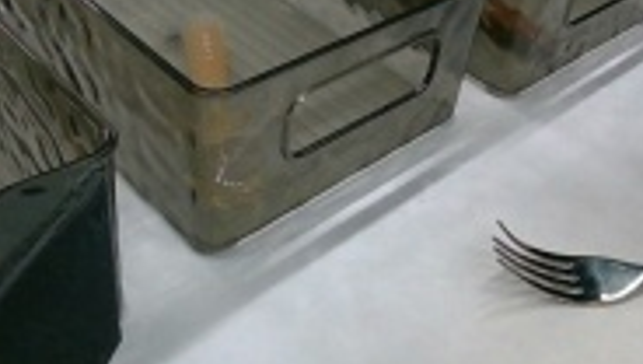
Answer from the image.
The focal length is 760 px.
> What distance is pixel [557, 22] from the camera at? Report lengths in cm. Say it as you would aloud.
thirty-six centimetres
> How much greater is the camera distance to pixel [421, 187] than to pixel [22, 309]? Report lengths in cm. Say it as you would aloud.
twenty-five centimetres
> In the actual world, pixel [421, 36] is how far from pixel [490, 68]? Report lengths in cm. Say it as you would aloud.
nine centimetres
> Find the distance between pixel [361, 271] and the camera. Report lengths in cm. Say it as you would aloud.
twenty-nine centimetres
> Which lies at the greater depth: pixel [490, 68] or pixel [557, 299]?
pixel [490, 68]
